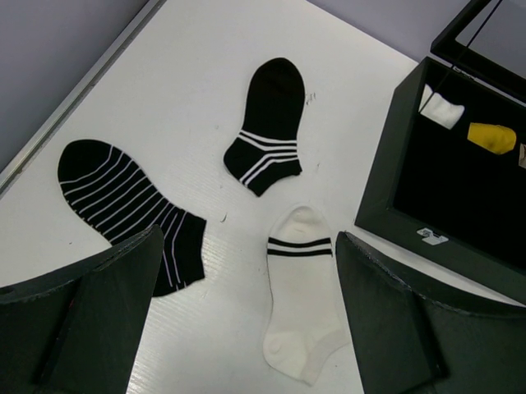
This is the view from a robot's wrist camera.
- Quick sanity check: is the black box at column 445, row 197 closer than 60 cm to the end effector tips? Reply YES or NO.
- YES
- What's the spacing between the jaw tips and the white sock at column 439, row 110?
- around 42.0 cm
